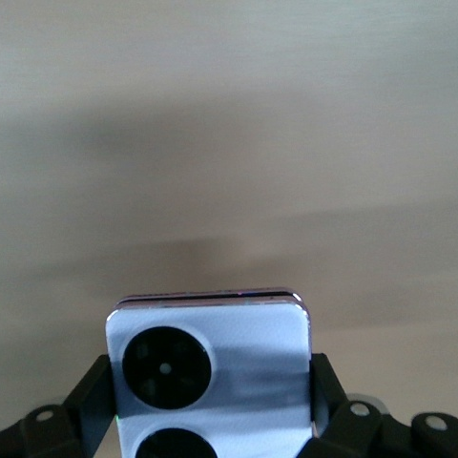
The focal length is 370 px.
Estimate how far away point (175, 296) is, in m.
0.145
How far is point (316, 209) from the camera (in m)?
0.227
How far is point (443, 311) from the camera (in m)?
0.256
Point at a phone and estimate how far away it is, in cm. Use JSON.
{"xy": [211, 366], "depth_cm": 13.4}
